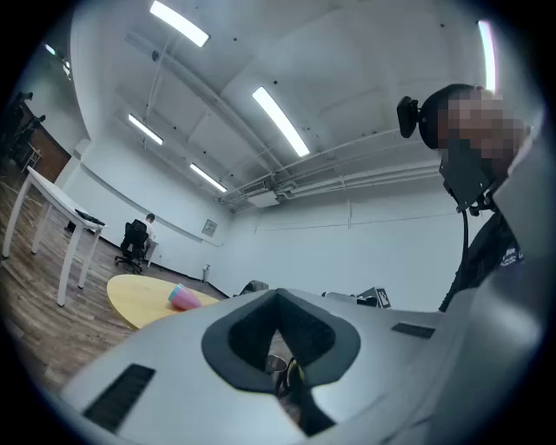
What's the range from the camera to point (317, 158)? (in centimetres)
336 cm from the camera.
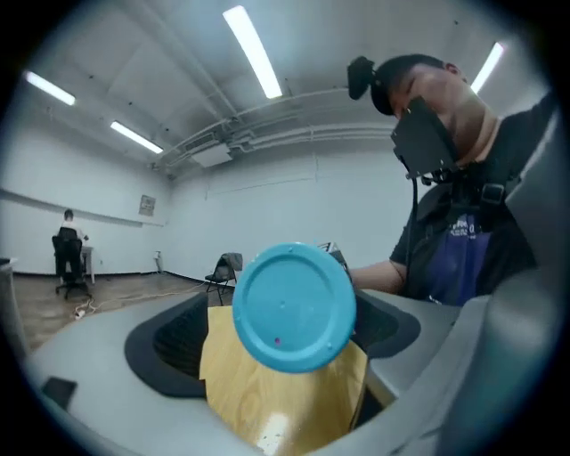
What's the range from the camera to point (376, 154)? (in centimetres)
258 cm from the camera.
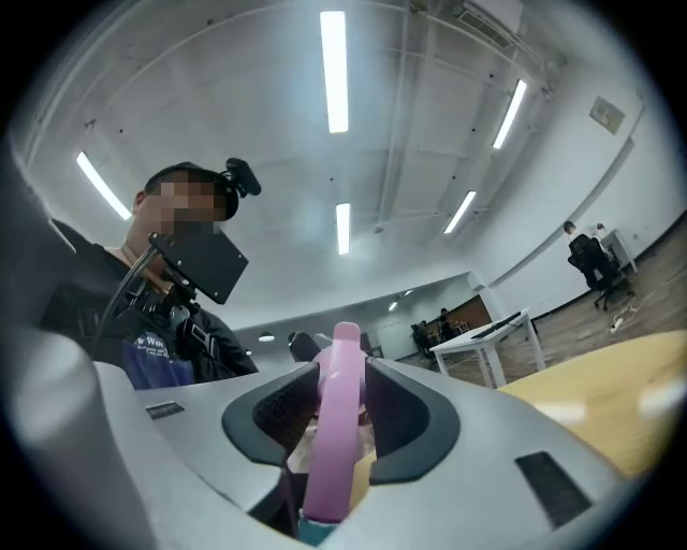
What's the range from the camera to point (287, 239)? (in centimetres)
428 cm from the camera.
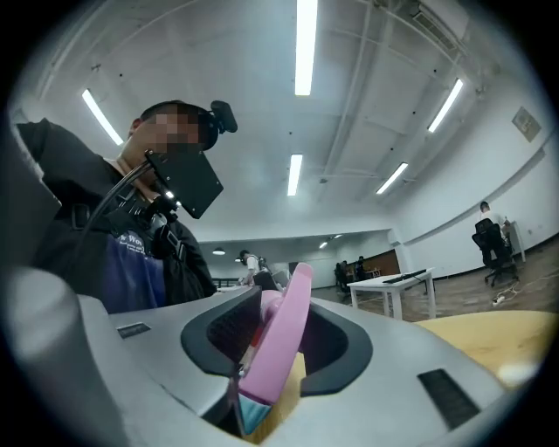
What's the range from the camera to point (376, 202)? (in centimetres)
531 cm from the camera.
